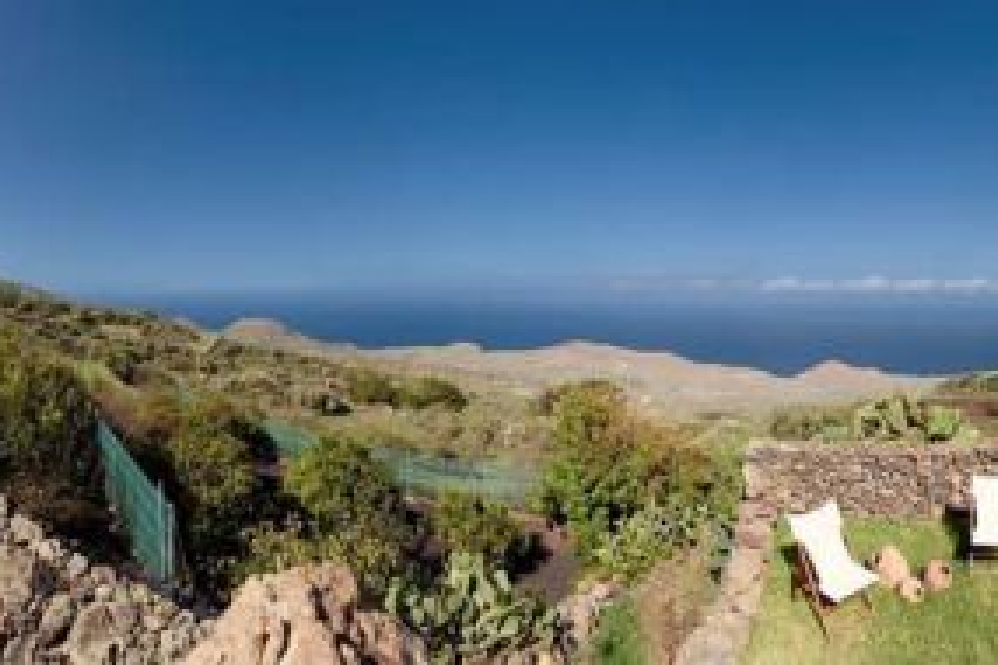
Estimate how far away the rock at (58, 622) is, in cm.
767.2
